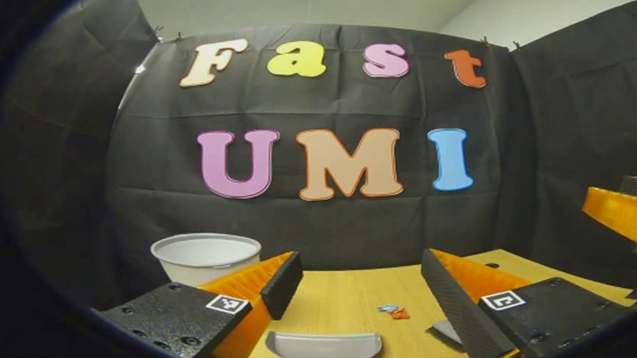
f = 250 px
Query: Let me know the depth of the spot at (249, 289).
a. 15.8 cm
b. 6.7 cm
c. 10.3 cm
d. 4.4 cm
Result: c
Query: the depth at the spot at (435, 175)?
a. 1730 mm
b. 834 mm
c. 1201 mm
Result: b
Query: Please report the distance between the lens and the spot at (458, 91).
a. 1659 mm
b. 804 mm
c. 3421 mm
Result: b
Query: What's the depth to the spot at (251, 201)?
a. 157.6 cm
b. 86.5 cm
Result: b
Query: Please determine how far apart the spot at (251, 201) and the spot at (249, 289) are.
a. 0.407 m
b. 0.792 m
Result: b
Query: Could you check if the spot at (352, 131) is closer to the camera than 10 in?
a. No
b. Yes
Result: a
